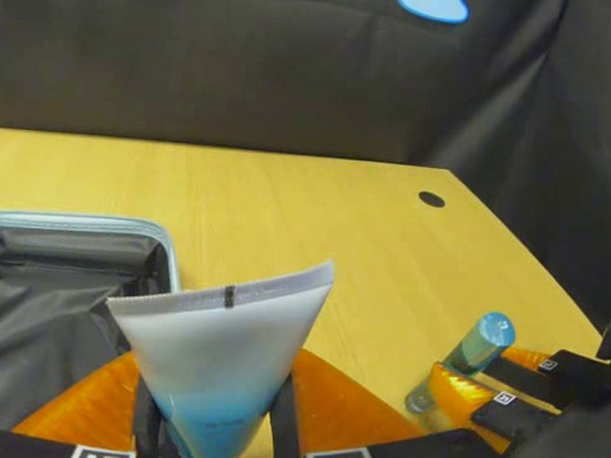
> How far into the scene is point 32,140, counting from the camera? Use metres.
0.553m.
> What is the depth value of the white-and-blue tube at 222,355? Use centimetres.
9.0cm.
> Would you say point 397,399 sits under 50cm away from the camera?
Yes.
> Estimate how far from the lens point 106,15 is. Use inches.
18.4in.
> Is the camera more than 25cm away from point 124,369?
No.
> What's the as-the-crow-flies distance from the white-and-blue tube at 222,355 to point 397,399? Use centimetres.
32.6cm.
